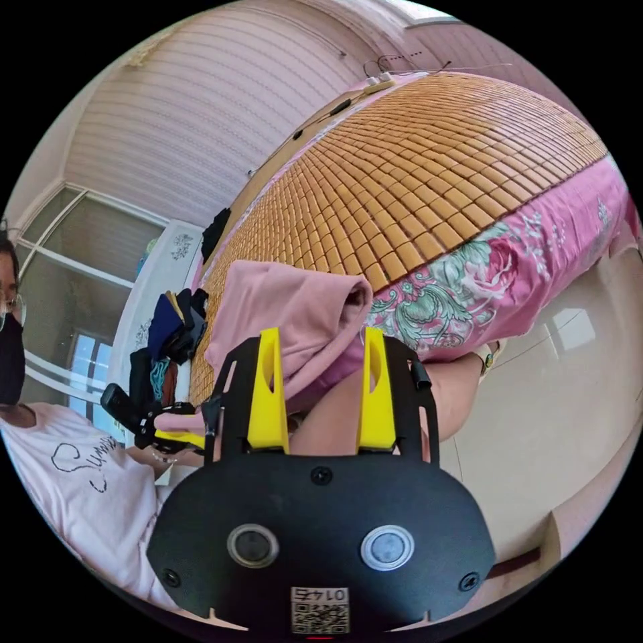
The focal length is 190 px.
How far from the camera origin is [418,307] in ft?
0.627

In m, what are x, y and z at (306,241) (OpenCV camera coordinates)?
(-0.035, -0.177, 0.360)

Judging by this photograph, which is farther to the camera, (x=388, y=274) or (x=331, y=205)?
(x=331, y=205)

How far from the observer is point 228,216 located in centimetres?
137.9

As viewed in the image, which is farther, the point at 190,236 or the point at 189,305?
the point at 190,236

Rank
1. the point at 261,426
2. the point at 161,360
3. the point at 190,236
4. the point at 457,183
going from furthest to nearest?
the point at 190,236 → the point at 161,360 → the point at 457,183 → the point at 261,426

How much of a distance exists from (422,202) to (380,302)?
15.5cm

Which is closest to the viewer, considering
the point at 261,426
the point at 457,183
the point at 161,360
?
the point at 261,426

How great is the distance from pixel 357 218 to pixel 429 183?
0.423ft

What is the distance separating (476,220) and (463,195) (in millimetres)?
46

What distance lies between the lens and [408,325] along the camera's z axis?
201 millimetres

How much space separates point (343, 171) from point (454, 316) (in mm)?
405

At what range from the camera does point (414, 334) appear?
200 millimetres

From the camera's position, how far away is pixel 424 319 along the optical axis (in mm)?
191

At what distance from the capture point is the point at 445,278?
0.171m

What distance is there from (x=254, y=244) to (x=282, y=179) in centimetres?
35.9

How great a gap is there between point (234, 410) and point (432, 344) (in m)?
0.207

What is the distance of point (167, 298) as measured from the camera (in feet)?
2.543

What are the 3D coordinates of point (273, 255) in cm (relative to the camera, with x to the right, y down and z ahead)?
(-13.0, -19.0, 46.2)

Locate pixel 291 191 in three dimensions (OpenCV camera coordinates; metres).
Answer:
(-0.105, -0.456, 0.526)

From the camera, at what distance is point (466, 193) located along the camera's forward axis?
15.7 cm

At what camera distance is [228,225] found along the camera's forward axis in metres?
1.213

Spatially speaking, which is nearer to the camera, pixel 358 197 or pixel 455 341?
pixel 455 341
